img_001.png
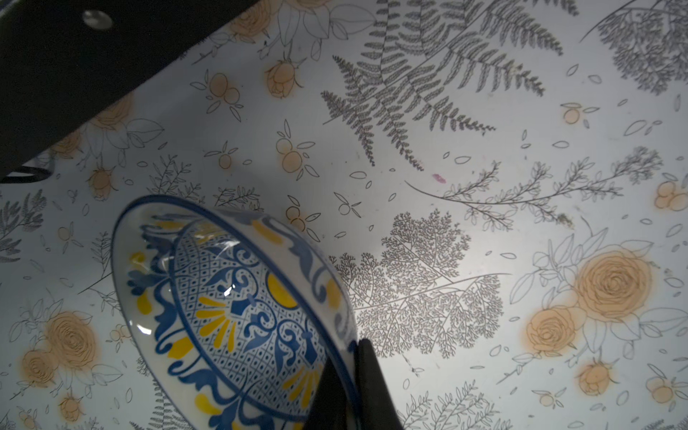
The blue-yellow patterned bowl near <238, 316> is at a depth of 13 centimeters.
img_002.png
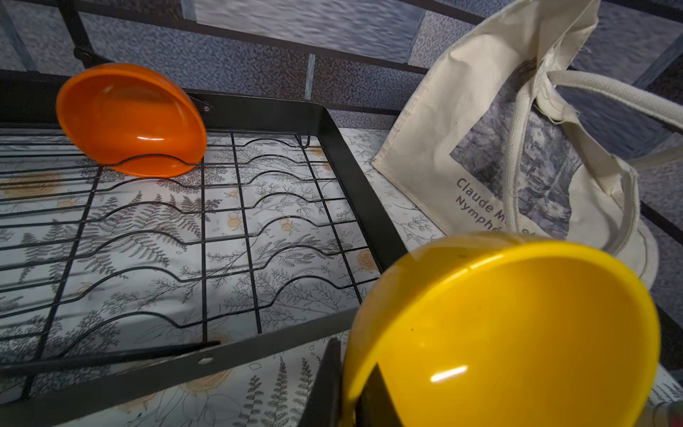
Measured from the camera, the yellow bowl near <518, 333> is 11 centimeters away.
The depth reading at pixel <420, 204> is 36 centimeters.
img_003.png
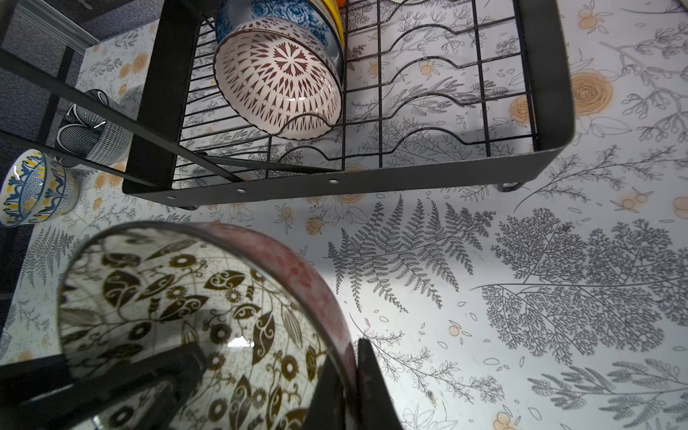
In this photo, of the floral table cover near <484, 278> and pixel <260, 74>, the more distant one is pixel <260, 74>.
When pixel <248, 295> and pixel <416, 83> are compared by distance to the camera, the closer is pixel <248, 295>.
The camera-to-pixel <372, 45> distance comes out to 27 centimeters.
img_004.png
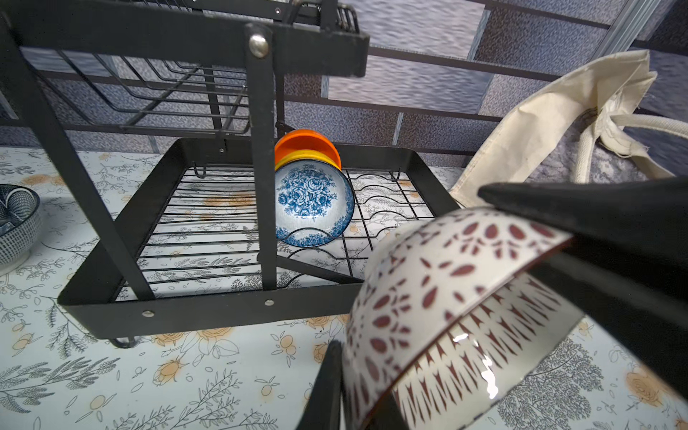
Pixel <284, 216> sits 32 centimeters from the camera.
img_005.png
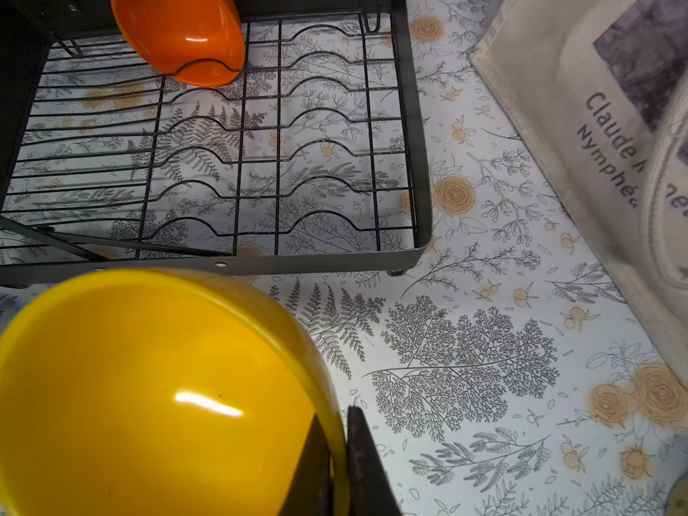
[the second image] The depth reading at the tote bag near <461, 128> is 30 centimeters.
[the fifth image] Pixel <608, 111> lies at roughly 23 centimeters from the camera.
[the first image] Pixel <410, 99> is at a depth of 13 centimeters.
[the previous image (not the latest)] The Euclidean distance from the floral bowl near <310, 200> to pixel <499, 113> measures 51 centimeters.
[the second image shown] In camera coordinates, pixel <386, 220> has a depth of 23 centimeters.
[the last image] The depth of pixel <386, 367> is 25 centimeters.
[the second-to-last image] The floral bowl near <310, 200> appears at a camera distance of 32 centimeters.
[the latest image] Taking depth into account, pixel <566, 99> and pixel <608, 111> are 3 centimeters apart.
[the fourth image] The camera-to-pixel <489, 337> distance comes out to 13 centimeters.
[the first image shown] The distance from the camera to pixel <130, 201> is 16 centimeters.
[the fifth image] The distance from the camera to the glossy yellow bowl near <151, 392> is 11 centimeters.
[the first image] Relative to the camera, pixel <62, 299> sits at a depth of 18 centimeters.
